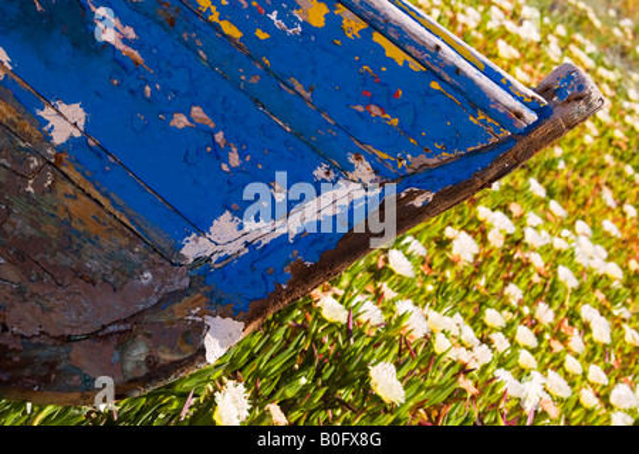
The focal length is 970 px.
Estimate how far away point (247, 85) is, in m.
1.312
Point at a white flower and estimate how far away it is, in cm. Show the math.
Position in the image: (232, 405)
Opposite edges: (227, 424), (236, 382)
Apparent span = sqrt((236 - 227)^2 + (424 - 382)^2) = 43 px
Physical span: about 6.5 cm
Depth = focal length * physical span / apparent span = 970 * 6.5 / 43 = 146.6 cm
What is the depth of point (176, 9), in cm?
130.7
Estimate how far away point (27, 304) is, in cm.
130.2
